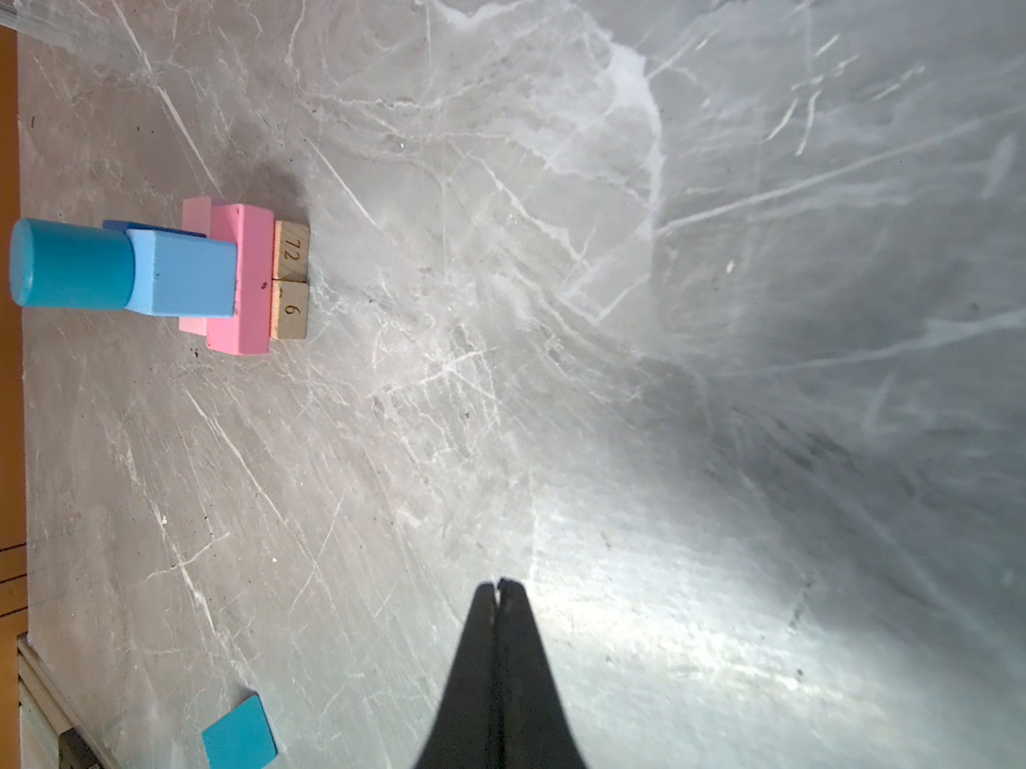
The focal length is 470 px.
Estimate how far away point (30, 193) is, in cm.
51.9
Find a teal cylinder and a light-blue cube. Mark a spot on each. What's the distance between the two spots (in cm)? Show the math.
Teal cylinder: at (73, 264), depth ≈ 16.7 cm
Light-blue cube: at (184, 268), depth ≈ 18.2 cm
Gap across the image ≈ 3.0 cm
Depth gap = 18.2 - 16.7 = 1.5 cm
Total distance = √(gap across the image² + depth gap²) = √(3.0² + 1.5²) = 3.4 cm
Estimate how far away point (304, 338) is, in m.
0.222
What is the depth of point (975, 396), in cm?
9.2
